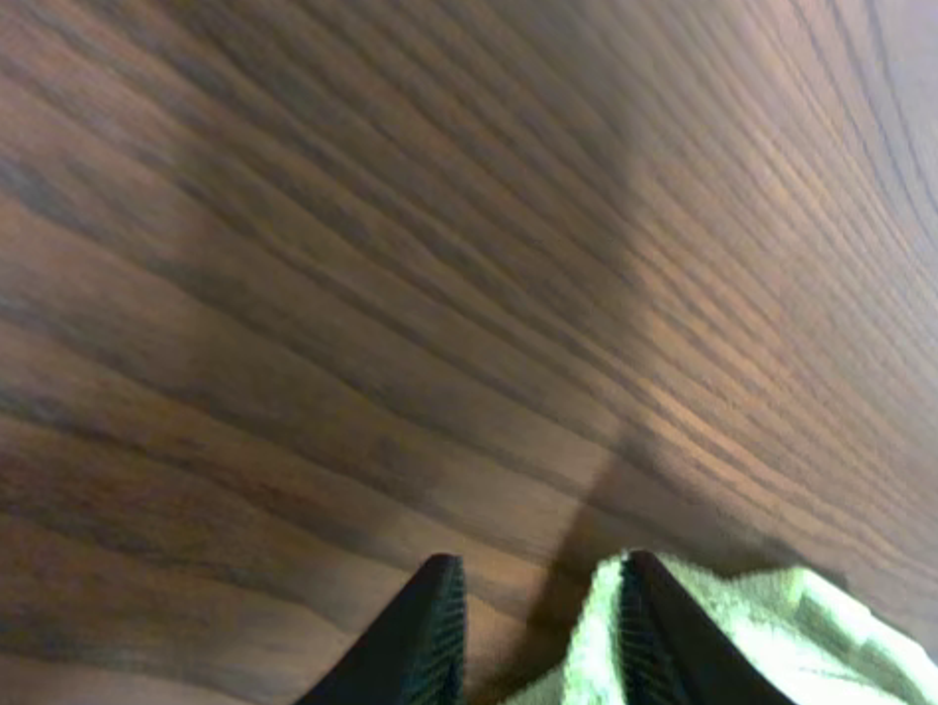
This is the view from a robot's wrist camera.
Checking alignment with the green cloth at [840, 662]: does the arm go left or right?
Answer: Right
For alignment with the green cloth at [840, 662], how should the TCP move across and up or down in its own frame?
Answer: 10.3 cm right; 11.2 cm down
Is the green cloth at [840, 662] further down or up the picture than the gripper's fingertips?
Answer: Down
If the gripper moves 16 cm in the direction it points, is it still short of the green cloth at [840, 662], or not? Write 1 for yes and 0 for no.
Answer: 0
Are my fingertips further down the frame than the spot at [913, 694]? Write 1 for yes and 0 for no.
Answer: 0
